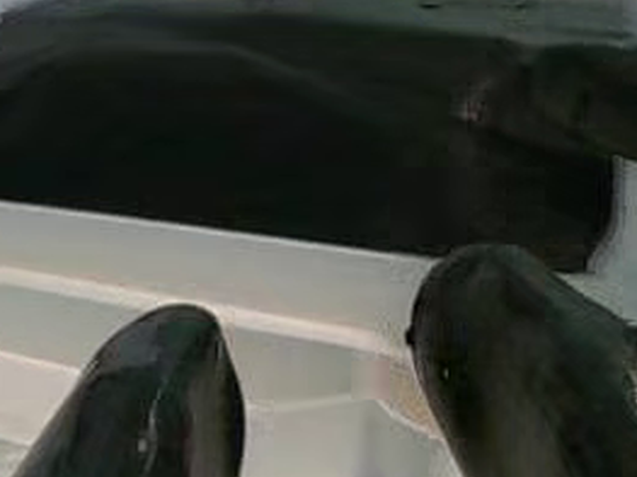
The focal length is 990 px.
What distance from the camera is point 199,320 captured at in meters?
0.092

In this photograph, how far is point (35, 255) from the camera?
1.222ft

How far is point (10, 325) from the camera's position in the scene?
1.152 feet

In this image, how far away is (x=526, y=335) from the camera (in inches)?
3.22

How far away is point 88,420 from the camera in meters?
0.072

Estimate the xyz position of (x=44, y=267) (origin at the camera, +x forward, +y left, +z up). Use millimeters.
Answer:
(371, 105, -11)

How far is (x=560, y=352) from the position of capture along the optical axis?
0.253ft

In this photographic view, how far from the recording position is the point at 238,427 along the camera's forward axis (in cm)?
9.7

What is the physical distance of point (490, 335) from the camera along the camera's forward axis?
0.285 feet

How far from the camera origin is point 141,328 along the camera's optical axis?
0.090 m
